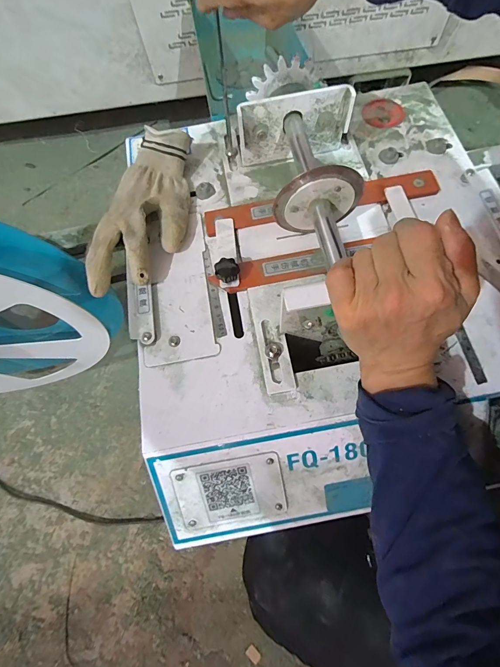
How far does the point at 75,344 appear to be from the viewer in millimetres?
502

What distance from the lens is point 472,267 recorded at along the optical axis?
21.5cm

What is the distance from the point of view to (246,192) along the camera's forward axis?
15.53 inches

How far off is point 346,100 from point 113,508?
2.423ft

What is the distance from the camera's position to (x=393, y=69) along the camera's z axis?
810 mm

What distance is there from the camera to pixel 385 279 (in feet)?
0.71

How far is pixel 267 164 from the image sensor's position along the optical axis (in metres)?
0.41

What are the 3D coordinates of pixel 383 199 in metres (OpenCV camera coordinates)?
(0.149, -0.150, 0.373)

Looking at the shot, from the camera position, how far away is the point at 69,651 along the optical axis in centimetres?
58.3

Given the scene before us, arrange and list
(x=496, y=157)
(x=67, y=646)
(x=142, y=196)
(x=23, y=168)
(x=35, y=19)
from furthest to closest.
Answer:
(x=23, y=168)
(x=35, y=19)
(x=67, y=646)
(x=496, y=157)
(x=142, y=196)

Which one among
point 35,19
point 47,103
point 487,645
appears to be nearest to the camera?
point 487,645

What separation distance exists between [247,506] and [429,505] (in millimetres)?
169

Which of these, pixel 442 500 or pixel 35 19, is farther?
pixel 35 19

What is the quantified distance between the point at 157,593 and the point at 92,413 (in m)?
0.35

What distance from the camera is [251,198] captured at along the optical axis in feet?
1.28

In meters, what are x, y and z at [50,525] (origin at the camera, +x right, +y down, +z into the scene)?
(-0.371, 0.355, 0.644)

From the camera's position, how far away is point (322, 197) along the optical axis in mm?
313

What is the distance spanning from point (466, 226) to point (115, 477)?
703mm

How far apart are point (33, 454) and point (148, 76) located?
0.88m

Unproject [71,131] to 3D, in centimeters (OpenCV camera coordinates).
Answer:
(-53.4, -60.8, 100.0)

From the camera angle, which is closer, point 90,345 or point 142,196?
point 142,196

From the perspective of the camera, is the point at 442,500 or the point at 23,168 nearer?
the point at 442,500

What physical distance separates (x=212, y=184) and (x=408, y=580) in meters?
0.42
